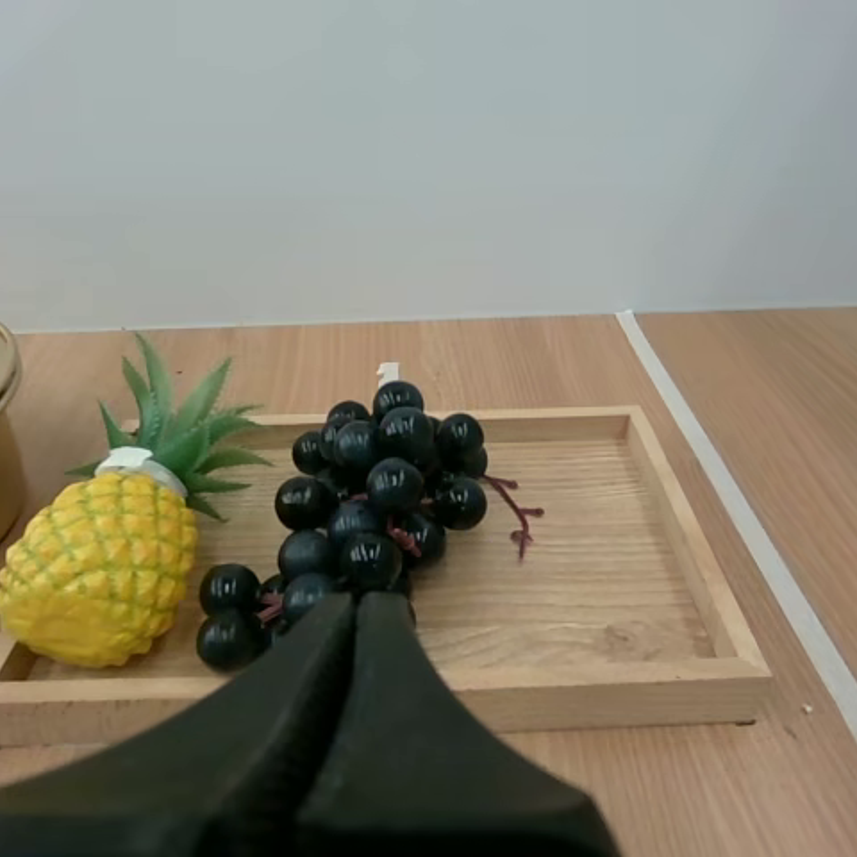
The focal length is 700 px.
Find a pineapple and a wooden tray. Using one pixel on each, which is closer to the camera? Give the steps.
Pineapple: pixel (91, 579), depth ~ 21.7 cm
Wooden tray: pixel (616, 629), depth ~ 25.7 cm
Depths: 21.7 < 25.7
Closer to the camera: pineapple
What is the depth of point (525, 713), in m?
0.226
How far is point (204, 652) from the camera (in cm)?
21.8
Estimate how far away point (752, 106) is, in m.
0.410
